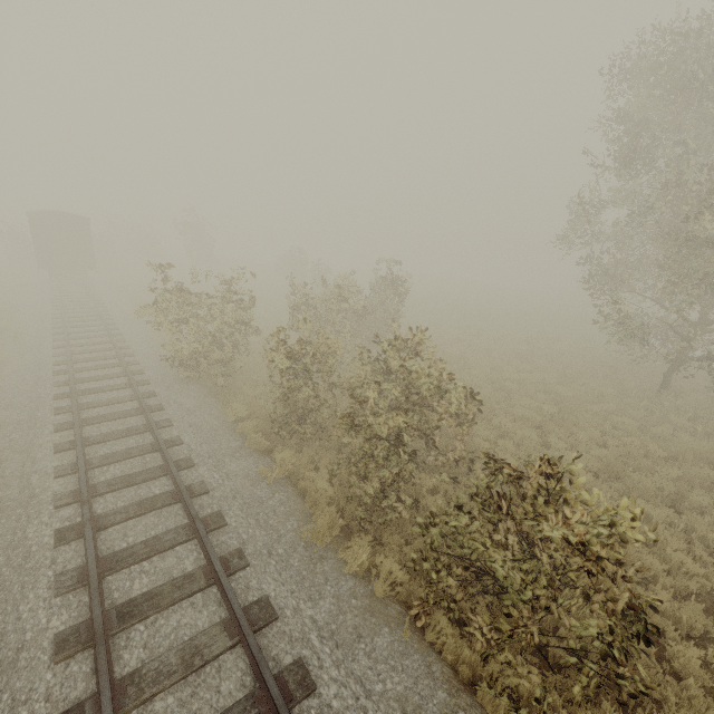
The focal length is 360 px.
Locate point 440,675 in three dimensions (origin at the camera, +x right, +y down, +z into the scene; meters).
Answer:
(1.13, 4.33, 4.85)

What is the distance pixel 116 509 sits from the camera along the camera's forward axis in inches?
265

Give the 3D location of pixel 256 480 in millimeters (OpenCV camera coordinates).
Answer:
(-2298, 2806, 8125)

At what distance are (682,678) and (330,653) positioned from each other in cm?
547

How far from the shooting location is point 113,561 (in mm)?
5715

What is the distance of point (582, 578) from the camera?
395 cm

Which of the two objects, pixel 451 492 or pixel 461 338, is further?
pixel 461 338

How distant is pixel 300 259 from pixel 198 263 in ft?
37.3

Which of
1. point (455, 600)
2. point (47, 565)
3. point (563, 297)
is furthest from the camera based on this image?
point (563, 297)

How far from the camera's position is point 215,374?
1277 cm

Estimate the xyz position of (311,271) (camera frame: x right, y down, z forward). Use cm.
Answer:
(-391, -739, 3092)

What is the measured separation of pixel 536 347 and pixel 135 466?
2044 centimetres

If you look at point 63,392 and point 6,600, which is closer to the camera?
point 6,600

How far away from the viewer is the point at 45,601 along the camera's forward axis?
5.11 meters

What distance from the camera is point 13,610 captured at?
5.04 m

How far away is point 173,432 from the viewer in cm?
940

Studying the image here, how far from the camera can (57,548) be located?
592 cm

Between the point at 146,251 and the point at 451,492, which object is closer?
the point at 451,492

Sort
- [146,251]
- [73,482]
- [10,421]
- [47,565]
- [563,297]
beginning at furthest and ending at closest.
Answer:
[563,297], [146,251], [10,421], [73,482], [47,565]

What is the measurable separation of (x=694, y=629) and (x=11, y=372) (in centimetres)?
1919
